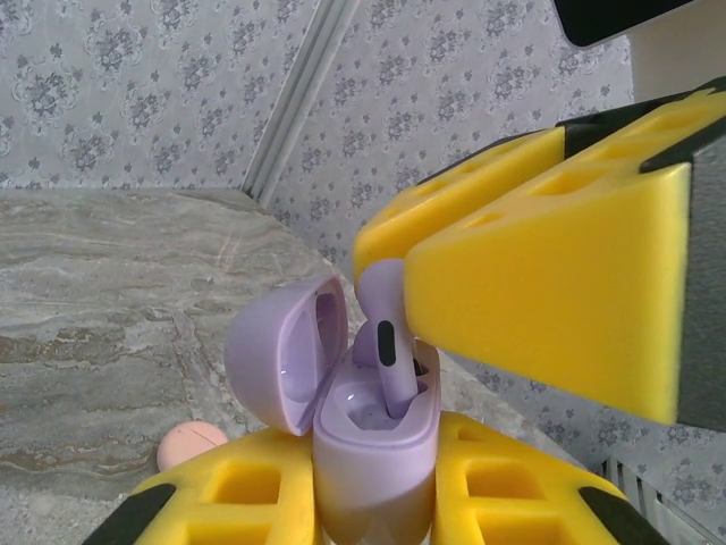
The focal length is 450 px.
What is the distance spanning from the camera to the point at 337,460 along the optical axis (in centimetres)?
6.5

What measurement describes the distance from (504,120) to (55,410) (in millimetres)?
612

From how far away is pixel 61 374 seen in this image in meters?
0.325

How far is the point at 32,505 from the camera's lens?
0.250 meters

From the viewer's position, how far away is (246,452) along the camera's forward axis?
0.232 feet

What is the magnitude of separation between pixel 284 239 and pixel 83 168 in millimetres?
279

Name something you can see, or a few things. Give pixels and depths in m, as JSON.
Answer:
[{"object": "marble desk", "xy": [103, 295], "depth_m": 0.409}, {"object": "lilac charging case", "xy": [373, 454], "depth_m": 0.063}, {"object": "lid", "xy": [278, 351], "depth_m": 0.065}]

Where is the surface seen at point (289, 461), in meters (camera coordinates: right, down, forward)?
(-0.012, 0.029, 0.068)

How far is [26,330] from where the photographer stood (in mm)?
340

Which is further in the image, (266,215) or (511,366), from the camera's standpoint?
(266,215)

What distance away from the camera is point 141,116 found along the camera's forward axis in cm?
57.4

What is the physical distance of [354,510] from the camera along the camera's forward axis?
0.215 feet

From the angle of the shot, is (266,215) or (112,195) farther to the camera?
(266,215)

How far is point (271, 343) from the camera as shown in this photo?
66 millimetres

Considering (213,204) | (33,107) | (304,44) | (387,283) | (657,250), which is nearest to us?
(657,250)

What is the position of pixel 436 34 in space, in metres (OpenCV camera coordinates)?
(0.100, -0.354, 0.657)

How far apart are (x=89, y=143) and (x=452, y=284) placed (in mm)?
611

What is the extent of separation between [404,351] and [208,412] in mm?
332
